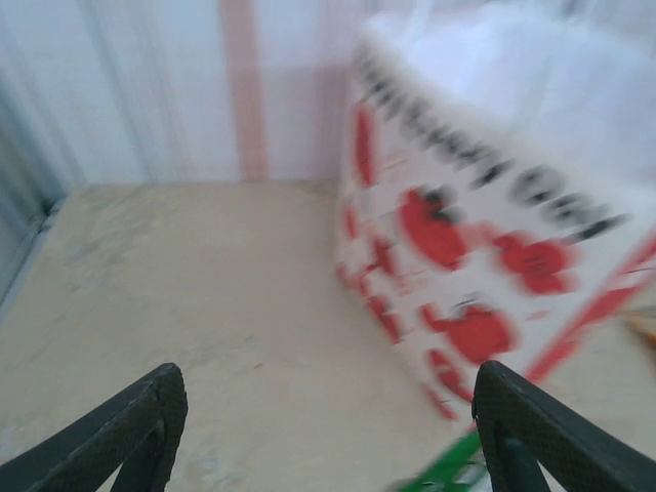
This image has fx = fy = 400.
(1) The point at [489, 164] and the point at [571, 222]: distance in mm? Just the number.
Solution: 45
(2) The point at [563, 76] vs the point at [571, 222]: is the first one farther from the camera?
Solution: yes
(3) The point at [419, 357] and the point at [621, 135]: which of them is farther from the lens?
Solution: point at [419, 357]
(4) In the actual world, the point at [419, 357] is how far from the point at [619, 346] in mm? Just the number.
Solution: 231
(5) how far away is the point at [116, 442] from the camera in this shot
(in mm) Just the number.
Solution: 70
